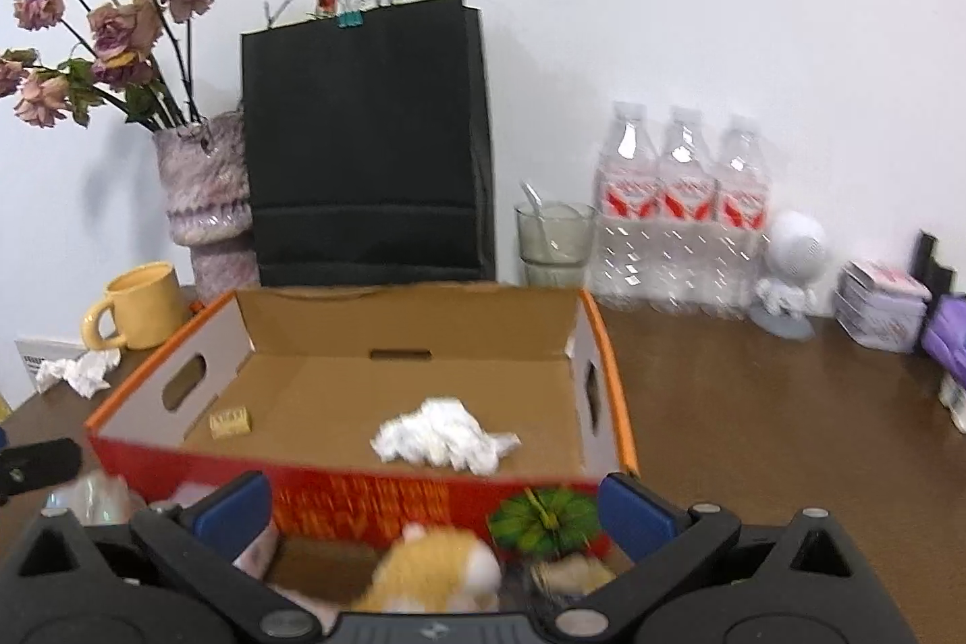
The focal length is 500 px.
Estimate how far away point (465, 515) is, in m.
0.243
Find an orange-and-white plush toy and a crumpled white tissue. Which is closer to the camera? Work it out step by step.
Orange-and-white plush toy: at (436, 570), depth ≈ 20.2 cm
Crumpled white tissue: at (443, 435), depth ≈ 32.0 cm
Depths: 20.2 < 32.0
Closer to the camera: orange-and-white plush toy
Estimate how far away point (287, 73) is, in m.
0.433
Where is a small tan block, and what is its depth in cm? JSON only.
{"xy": [230, 424], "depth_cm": 36.7}
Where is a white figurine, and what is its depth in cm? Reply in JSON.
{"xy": [790, 276], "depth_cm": 43.9}
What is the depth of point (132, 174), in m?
0.658
